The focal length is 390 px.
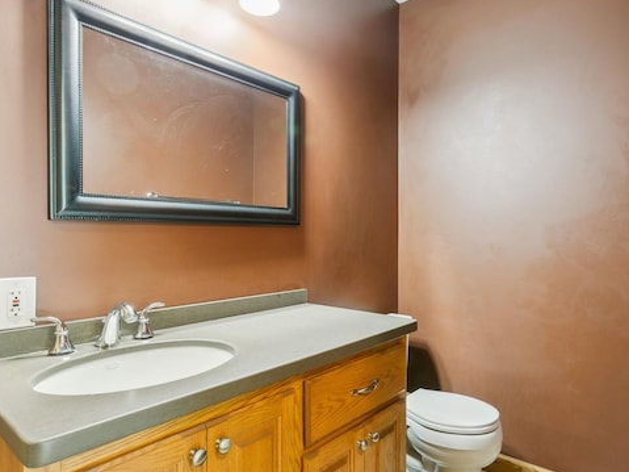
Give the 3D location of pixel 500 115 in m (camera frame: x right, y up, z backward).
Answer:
(0.92, 0.59, -1.88)

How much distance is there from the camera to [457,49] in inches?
80.9

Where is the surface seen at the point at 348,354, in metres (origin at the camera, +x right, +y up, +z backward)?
(0.10, -0.32, -1.05)

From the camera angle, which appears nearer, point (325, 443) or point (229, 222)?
point (325, 443)

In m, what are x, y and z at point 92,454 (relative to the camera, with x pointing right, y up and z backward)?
(-0.34, -0.34, -0.62)

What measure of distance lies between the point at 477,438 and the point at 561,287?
0.78 metres

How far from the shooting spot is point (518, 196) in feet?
5.98

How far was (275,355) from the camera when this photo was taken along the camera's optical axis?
3.11ft

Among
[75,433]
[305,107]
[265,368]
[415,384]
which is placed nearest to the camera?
[75,433]

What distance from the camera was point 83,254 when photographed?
3.72 ft

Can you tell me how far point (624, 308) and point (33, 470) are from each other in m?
1.94

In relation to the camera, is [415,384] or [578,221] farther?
[415,384]

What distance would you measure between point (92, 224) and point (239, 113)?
652 mm

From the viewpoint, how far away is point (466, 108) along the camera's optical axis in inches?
79.2

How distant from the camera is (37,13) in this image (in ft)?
3.55

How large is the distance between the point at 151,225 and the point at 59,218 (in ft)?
0.80

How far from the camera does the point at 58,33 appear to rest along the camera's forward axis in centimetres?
110

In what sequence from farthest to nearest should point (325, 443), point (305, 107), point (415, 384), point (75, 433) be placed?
1. point (415, 384)
2. point (305, 107)
3. point (325, 443)
4. point (75, 433)

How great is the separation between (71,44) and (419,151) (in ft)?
5.40

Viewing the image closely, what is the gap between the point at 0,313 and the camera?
1.00m

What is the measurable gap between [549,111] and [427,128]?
24.4 inches

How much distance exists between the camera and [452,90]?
2.07 metres

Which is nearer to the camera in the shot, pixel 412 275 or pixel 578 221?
pixel 578 221
